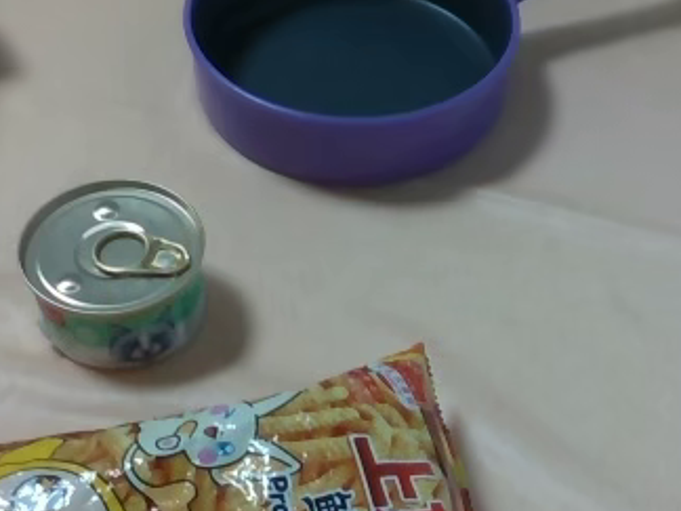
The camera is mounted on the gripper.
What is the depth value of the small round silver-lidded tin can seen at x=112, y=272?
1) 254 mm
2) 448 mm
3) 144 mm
2) 448 mm
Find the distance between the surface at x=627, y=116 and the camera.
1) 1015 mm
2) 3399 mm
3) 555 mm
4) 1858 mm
3) 555 mm
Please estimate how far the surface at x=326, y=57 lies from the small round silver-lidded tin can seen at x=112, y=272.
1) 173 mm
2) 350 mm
1) 173 mm
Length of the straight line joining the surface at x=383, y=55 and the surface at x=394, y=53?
5 mm.
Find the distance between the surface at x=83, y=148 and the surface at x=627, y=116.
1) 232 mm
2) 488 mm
1) 232 mm
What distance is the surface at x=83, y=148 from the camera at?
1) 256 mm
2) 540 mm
2) 540 mm
